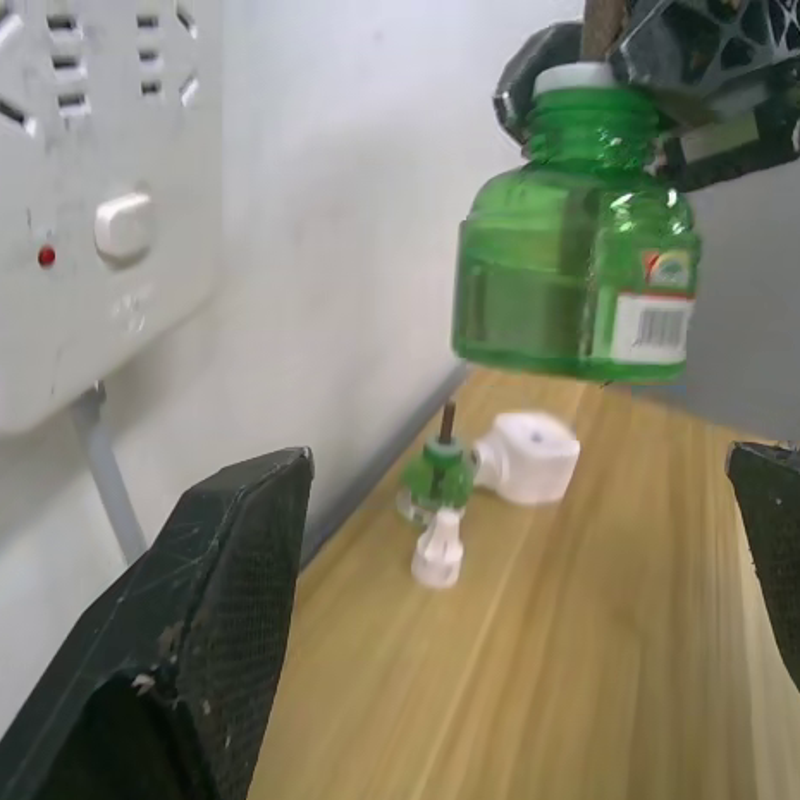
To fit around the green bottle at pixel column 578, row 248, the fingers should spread 0.041 meters.
